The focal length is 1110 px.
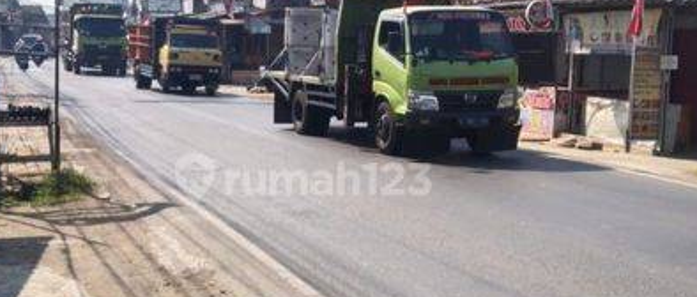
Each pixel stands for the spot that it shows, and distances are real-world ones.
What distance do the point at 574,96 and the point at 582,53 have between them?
48.5 inches

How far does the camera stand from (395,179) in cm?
1527

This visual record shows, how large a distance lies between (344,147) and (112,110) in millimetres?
10685

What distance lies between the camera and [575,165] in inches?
707

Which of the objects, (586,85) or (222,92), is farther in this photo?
(222,92)

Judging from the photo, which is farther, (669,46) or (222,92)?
(222,92)

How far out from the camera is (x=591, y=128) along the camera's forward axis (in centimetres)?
2309

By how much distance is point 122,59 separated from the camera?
178 ft

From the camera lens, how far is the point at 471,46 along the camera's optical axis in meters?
18.1

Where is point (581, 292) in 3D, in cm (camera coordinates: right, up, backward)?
(173, -108, -837)

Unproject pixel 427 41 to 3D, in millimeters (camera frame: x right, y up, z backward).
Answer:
(1254, 1709, -17933)

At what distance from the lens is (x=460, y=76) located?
17704 mm

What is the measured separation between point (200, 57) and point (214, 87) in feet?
3.86

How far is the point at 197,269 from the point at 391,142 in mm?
9372

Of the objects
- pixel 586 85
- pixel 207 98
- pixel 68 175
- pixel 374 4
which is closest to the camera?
pixel 68 175

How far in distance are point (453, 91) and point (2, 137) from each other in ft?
28.2

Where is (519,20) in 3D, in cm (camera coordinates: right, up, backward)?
(406, 305, -2681)

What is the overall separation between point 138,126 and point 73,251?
14151 mm

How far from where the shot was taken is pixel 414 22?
713 inches

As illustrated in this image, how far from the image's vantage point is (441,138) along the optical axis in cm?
1818

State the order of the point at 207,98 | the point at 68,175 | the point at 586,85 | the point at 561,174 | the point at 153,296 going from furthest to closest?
the point at 207,98 > the point at 586,85 > the point at 561,174 > the point at 68,175 > the point at 153,296

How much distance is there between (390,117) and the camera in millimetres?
18424
